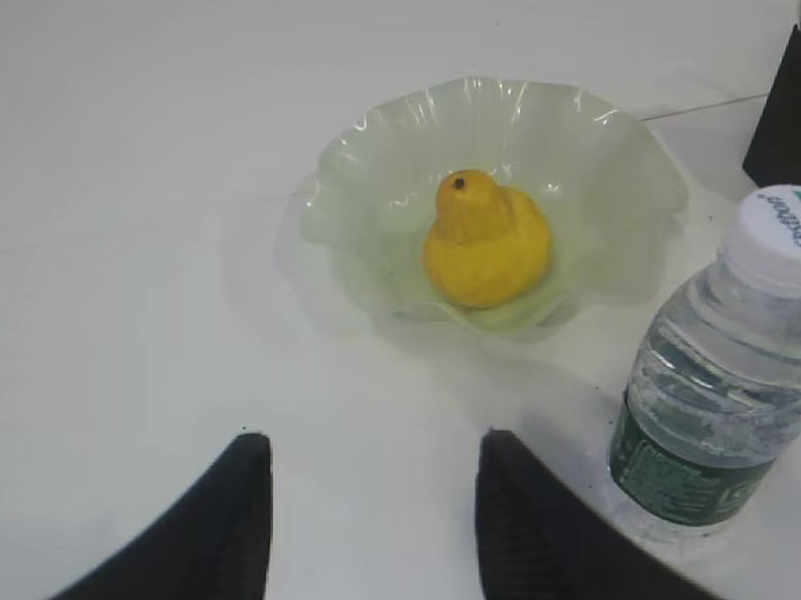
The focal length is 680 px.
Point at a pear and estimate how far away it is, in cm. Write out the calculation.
Location: (484, 242)
Edges: (472, 308), (505, 186)
Span in the image = √((505 − 472)² + (308 − 186)²) = 126 px
Real span ≈ 7.1 cm
Distance = focal length × real span / span in the image = 680 × 7.1 / 126 = 38.3 cm
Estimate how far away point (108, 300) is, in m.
0.460
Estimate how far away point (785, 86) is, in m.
0.414
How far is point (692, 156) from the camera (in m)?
0.478
